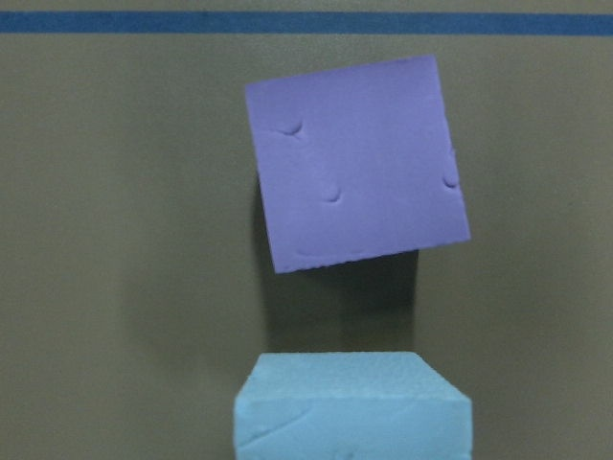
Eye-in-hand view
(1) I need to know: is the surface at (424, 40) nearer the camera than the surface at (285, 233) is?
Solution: No.
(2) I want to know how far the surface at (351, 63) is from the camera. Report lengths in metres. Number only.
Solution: 0.199
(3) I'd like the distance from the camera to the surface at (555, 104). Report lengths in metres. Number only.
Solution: 0.198
